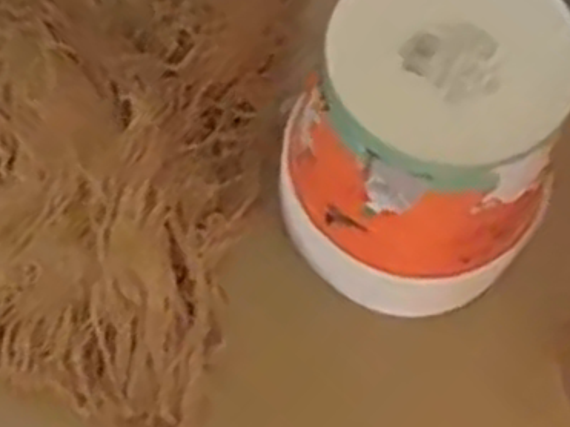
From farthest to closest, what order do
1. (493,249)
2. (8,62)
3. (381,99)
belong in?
(8,62) > (493,249) > (381,99)

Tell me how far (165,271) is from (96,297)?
0.156 ft

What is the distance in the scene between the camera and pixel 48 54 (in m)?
0.658

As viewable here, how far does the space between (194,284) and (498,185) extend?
0.220 m

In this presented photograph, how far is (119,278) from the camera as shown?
24.88 inches

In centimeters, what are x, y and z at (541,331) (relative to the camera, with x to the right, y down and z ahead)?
(16.8, 7.7, 67.1)

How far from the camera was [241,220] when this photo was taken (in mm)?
674

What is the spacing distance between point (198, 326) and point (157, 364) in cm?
3.6

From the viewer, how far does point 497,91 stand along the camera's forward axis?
517 millimetres

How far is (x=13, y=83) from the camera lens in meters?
0.650

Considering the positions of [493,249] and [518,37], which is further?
[493,249]

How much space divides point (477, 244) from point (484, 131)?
8.5 centimetres

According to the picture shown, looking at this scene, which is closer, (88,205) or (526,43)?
(526,43)

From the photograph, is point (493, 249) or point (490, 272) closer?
point (493, 249)

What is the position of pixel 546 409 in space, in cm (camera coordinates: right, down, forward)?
(17.0, 12.7, 66.8)

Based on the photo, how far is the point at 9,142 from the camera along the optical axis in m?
0.642

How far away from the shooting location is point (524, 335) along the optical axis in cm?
67.6

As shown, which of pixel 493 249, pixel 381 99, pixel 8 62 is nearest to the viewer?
pixel 381 99

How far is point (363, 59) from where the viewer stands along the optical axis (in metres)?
0.513

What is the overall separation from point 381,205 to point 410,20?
3.90 inches

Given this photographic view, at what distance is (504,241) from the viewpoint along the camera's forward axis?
0.595m

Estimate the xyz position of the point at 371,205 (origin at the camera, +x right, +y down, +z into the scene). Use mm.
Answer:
(46, -5, 542)

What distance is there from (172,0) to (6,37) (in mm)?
121
